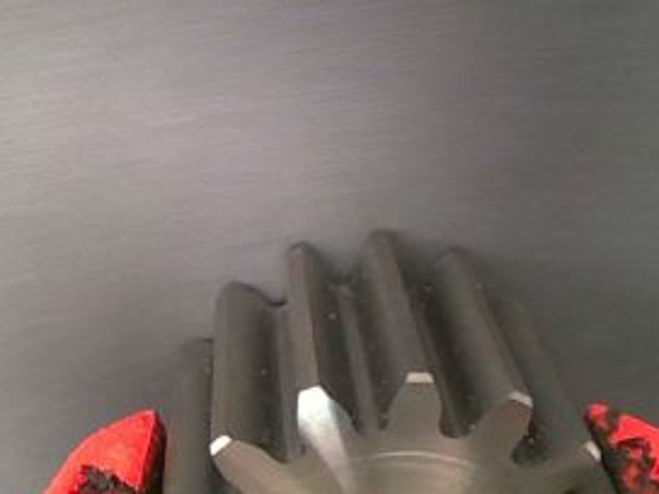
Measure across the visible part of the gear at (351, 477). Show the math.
Actual span ≈ 3.9 cm
Edges: (168, 467), (610, 493)
Apparent span = sqrt((610 - 168)^2 + (493 - 467)^2) = 443 px
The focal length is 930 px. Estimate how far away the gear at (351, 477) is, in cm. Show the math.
Depth = focal length * actual span / apparent span = 930 * 3.9 / 443 = 8.2 cm
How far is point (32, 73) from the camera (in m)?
0.088
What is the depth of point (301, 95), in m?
0.091
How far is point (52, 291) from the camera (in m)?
0.097
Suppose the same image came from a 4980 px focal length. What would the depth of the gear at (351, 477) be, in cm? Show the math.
Depth = focal length * actual span / apparent span = 4980 * 3.9 / 443 = 43.8 cm
